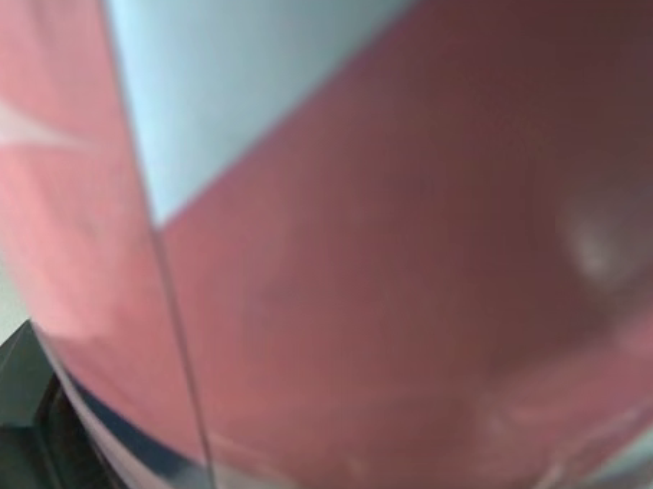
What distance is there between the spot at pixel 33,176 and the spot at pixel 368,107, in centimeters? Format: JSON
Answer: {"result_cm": 2.8}
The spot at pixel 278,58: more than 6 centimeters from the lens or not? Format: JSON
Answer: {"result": false}
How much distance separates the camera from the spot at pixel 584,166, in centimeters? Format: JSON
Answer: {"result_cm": 4.2}
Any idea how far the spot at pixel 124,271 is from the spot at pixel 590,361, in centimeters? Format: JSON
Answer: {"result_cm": 3.7}
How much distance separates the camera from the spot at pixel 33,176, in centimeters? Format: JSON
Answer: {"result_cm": 4.5}
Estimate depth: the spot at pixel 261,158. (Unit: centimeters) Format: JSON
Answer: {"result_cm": 3.8}
